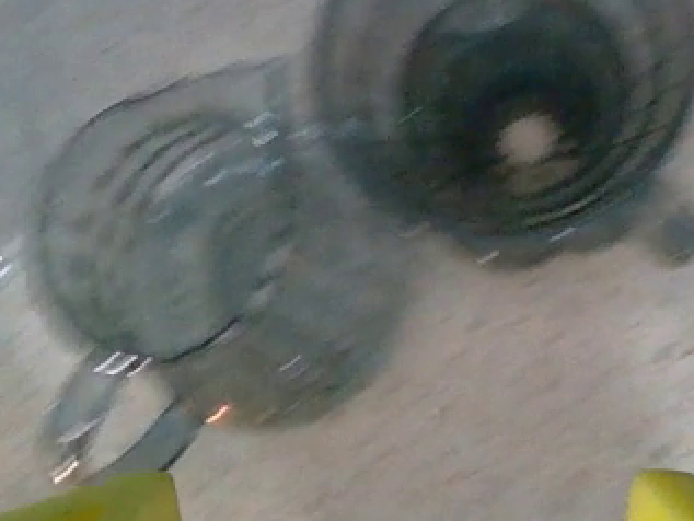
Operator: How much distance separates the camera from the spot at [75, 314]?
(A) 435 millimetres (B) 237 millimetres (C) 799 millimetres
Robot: B
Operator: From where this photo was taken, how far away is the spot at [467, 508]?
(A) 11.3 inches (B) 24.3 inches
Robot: A
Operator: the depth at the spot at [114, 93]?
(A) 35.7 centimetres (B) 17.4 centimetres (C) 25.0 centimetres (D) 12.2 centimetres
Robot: A
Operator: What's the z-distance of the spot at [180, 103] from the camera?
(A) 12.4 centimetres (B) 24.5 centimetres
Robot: B
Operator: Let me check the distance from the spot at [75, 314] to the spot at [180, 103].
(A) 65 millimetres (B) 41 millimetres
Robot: A
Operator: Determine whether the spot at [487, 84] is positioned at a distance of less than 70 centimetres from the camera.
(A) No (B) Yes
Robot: B
